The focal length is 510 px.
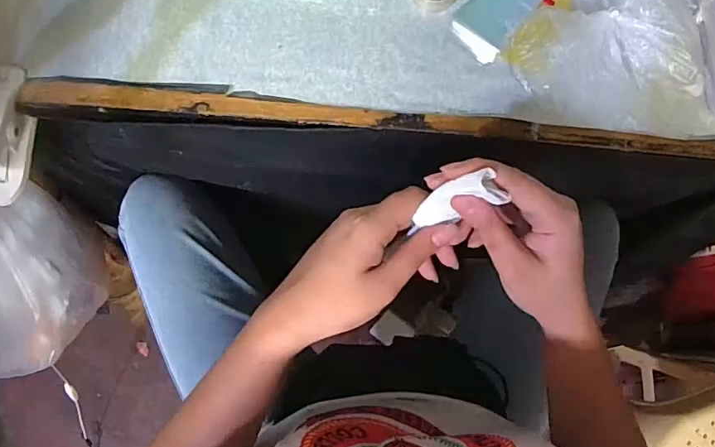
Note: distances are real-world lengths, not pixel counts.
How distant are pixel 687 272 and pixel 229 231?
103.6 cm

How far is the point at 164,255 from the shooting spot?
0.550 metres

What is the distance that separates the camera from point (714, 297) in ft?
3.407

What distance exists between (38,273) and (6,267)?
2.26 inches

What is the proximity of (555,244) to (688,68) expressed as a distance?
26.4cm

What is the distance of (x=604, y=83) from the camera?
0.415m

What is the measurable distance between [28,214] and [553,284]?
589mm

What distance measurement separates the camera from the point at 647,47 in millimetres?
403

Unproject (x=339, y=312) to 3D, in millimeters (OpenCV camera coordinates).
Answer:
(-12, 57, 319)

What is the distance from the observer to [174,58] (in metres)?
0.428

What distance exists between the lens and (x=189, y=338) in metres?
0.547

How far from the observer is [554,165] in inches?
22.71

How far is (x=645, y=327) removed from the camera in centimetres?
115.2

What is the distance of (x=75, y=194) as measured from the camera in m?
0.716

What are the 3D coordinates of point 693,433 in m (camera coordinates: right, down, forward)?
(0.437, 0.307, 0.538)

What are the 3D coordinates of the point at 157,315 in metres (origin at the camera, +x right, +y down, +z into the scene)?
(-0.234, 0.112, 0.557)
